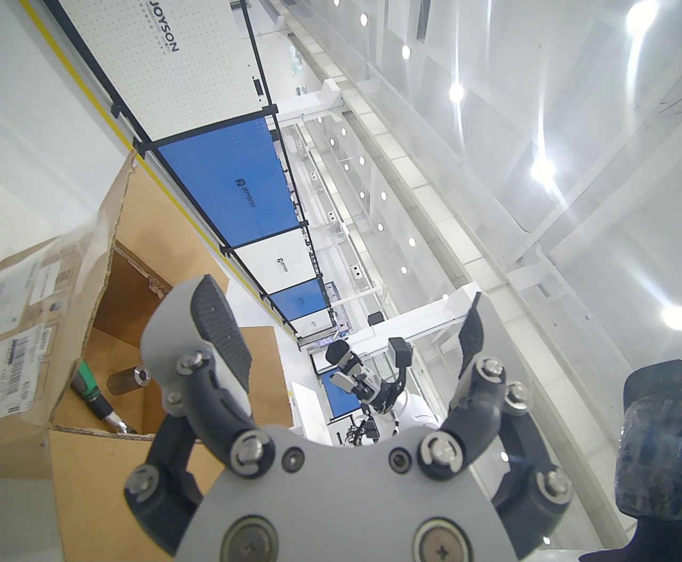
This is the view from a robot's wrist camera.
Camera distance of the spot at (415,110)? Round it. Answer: 649 centimeters
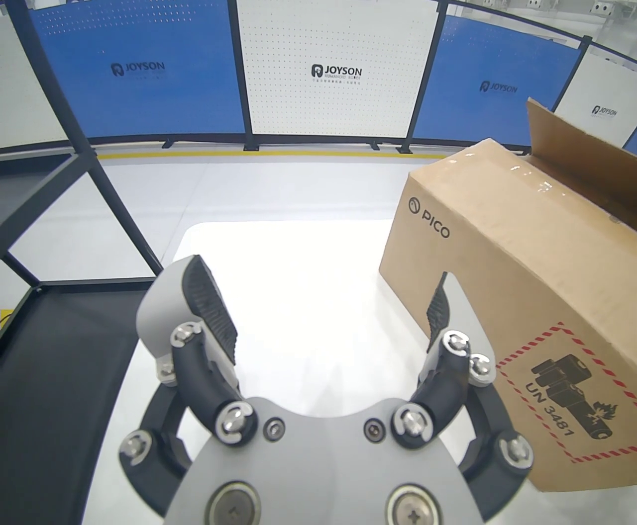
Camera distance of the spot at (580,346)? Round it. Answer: 14 centimeters
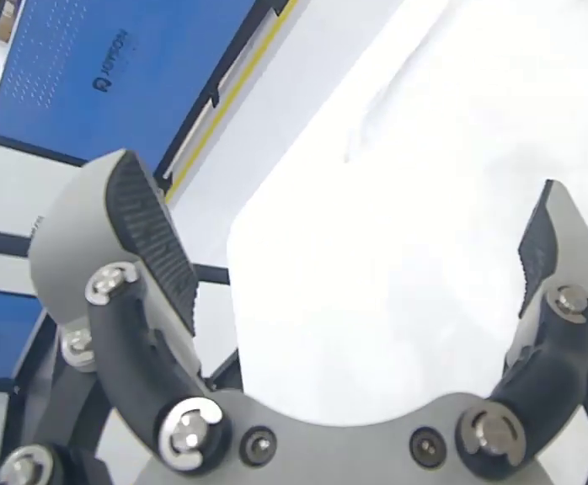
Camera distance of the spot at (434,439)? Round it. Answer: 7 centimeters
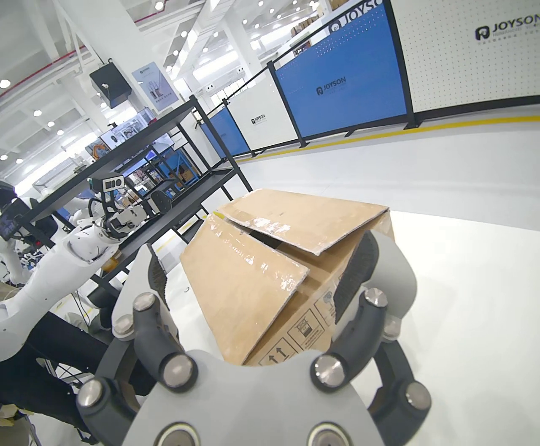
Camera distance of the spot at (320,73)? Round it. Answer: 221 centimeters
